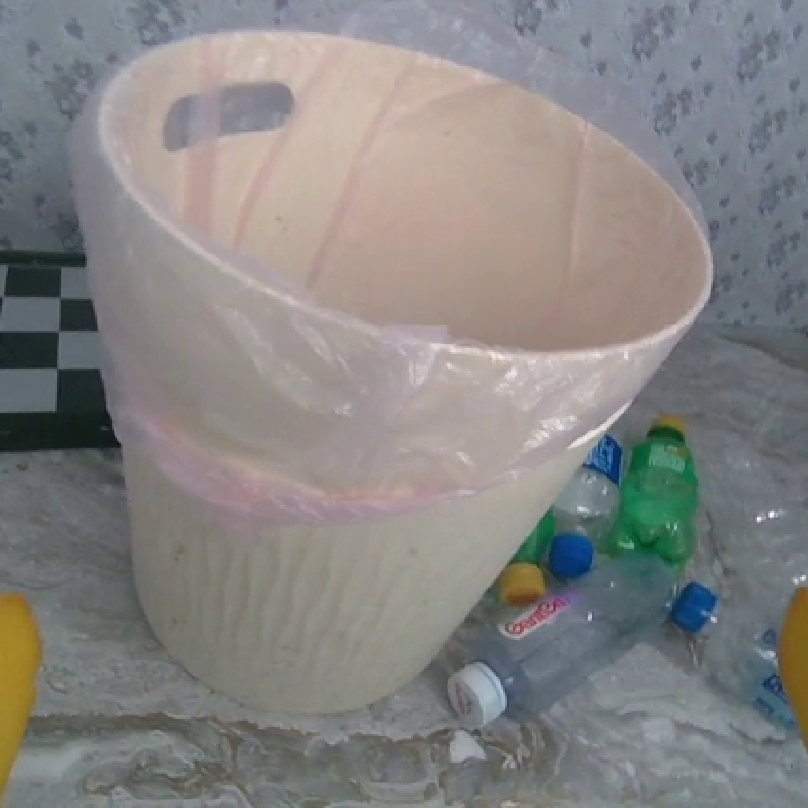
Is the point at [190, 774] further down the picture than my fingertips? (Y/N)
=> Y.
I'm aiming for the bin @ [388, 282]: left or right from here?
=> Left.
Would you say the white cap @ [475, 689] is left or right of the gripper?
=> Right.
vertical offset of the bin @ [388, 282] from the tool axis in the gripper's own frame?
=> Down: 99 mm.
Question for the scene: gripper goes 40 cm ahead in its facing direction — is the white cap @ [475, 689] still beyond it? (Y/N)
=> N.
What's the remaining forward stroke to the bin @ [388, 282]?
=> 401 mm.
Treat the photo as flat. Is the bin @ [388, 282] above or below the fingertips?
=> Above.
